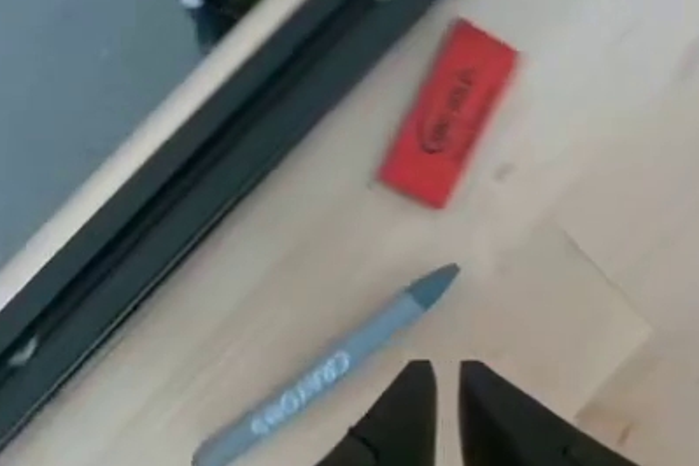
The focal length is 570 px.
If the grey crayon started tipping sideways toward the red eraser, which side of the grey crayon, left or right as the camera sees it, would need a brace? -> right
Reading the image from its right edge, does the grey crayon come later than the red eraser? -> yes
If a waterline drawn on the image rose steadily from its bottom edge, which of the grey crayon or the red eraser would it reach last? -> the red eraser
